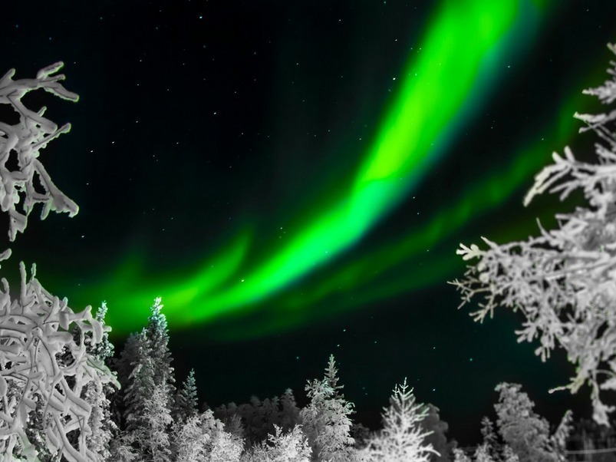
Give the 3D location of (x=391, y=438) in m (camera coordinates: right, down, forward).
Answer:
(4.46, 11.04, 31.32)

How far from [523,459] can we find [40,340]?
209 feet

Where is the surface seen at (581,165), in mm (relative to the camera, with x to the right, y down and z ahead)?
(1958, -470, 4188)

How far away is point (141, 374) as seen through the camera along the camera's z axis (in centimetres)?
4343

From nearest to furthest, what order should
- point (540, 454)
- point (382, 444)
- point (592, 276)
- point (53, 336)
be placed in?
point (592, 276) < point (53, 336) < point (382, 444) < point (540, 454)

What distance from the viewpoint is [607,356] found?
4.18 m

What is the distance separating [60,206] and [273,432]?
5767cm

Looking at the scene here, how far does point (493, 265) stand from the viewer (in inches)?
183

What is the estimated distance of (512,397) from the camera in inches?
2410

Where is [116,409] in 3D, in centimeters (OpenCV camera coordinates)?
(-1385, 1290, 4307)

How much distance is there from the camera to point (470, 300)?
552 cm

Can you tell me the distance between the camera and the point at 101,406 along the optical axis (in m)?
35.5

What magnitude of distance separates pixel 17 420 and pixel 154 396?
3821cm

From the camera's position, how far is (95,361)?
566 centimetres

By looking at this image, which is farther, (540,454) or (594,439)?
(594,439)

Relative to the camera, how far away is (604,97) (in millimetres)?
4458

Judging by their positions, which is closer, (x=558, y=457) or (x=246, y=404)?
(x=558, y=457)

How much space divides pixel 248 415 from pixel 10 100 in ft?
217

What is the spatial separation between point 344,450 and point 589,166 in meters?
43.5

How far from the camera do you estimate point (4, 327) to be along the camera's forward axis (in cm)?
462

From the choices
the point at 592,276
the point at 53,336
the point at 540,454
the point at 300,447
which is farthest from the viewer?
the point at 540,454

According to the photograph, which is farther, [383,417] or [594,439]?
[594,439]

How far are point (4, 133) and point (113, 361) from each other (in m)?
43.7
